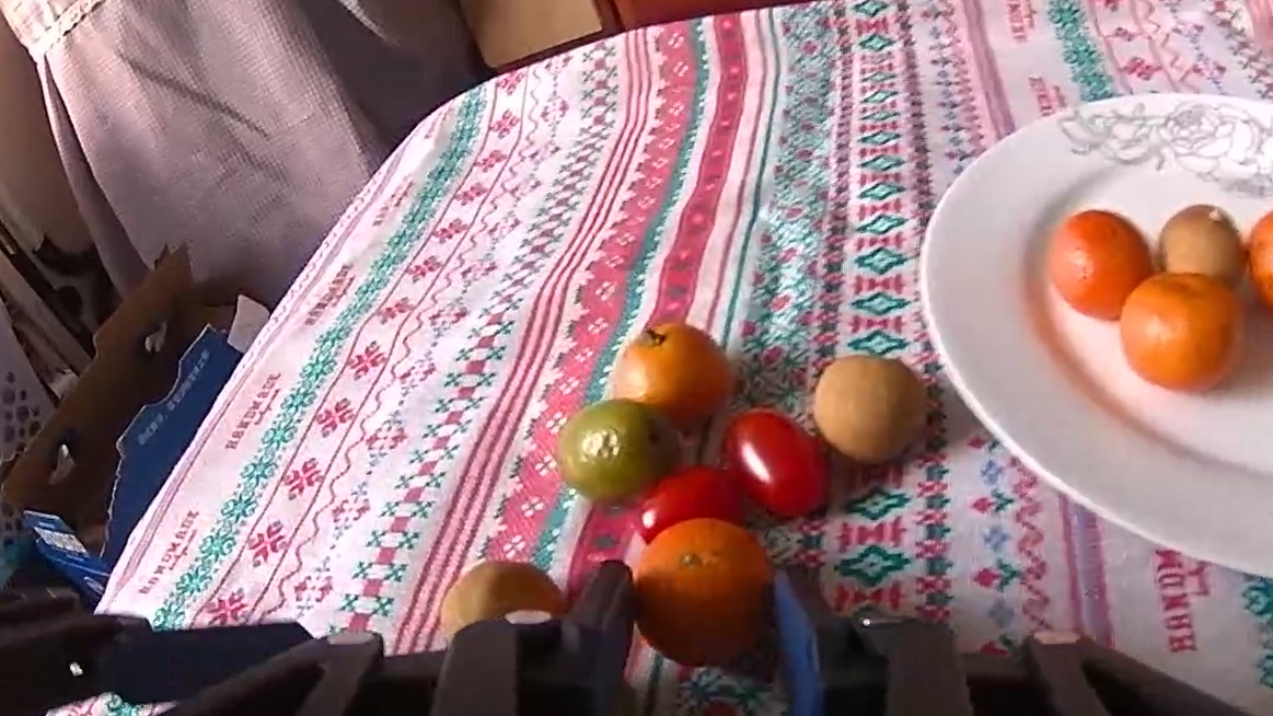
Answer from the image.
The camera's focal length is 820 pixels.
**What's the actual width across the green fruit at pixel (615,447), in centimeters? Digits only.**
3.1

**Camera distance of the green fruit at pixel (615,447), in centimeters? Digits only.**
20.6

